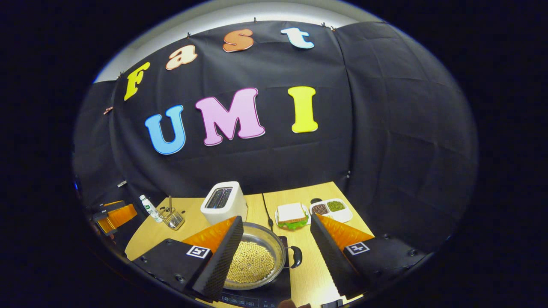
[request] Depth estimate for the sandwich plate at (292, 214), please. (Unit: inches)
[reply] I'd estimate 19.3 in.
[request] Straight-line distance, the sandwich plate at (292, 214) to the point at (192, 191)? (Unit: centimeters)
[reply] approx 73.5 cm
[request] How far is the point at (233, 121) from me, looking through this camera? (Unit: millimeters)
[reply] I'd say 734 mm.
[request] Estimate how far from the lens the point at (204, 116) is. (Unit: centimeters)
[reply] Approximately 69.7 cm.
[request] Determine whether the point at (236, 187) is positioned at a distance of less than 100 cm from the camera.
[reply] yes
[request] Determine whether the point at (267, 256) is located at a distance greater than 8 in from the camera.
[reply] yes
